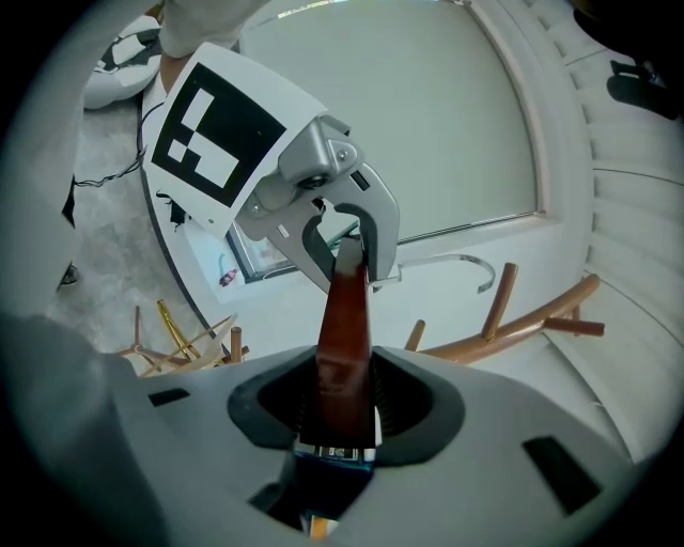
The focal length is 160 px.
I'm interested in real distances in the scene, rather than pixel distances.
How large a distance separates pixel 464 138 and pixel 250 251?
152.8 centimetres

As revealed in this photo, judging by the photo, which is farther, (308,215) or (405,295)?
(405,295)

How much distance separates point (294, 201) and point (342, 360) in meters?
0.106

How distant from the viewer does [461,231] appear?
0.791 metres

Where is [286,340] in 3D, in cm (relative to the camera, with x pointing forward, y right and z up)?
(89.7, -34.7, -42.7)

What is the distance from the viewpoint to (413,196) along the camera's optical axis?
75.8cm

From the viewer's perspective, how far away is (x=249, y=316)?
2.764ft

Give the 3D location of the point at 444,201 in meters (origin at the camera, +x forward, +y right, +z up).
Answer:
(0.752, 0.531, 0.364)

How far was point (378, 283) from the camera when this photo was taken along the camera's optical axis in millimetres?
146

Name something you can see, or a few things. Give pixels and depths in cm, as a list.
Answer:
- metal hook [476, 261]: 64.1 cm
- bar [344, 343]: 9.6 cm

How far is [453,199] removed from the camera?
0.741 m

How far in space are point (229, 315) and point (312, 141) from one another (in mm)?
1107

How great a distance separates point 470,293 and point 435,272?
26.8 cm

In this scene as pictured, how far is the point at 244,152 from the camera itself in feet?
0.205

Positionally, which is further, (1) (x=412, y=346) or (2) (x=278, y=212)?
(1) (x=412, y=346)

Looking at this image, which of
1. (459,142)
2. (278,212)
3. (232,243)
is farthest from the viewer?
(232,243)

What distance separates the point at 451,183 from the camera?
70.7 centimetres

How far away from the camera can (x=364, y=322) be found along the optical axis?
10.5 centimetres
